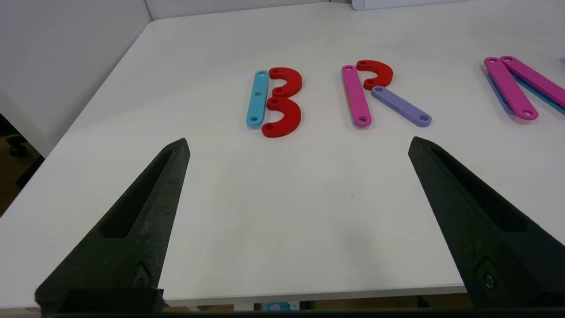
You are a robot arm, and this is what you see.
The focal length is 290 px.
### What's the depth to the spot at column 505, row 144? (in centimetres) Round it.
It's about 28 centimetres away.

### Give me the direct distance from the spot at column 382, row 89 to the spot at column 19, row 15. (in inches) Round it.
The distance is about 17 inches.

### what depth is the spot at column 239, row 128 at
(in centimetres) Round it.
Roughly 34 centimetres.

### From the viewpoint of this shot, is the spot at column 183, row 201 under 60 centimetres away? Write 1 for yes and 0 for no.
1

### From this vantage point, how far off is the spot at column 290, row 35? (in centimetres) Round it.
Somewhere near 49 centimetres.

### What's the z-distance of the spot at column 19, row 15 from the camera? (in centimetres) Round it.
About 33 centimetres from the camera.

